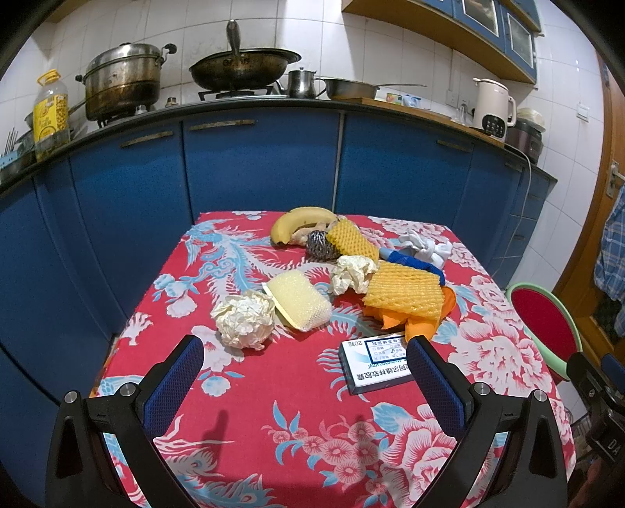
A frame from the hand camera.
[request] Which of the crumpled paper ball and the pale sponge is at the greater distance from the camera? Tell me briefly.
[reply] The pale sponge is more distant.
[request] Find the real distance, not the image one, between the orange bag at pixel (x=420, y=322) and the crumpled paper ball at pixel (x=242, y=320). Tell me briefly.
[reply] About 6.5 inches.
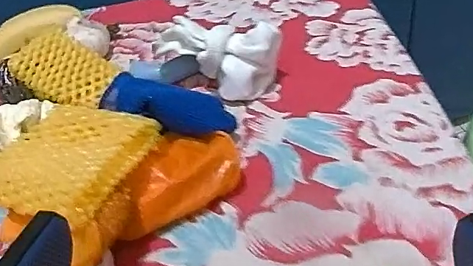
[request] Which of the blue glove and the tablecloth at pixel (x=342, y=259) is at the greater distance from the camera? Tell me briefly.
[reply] The blue glove is more distant.
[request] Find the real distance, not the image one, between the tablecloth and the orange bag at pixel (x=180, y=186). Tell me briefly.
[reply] About 3.7 inches.
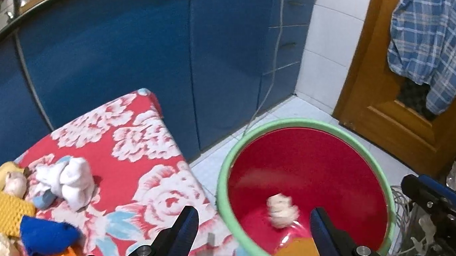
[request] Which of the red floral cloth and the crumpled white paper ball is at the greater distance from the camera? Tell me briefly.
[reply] The crumpled white paper ball is more distant.
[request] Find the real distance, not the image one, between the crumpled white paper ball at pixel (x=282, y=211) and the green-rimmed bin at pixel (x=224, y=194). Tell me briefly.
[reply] About 9.8 inches.
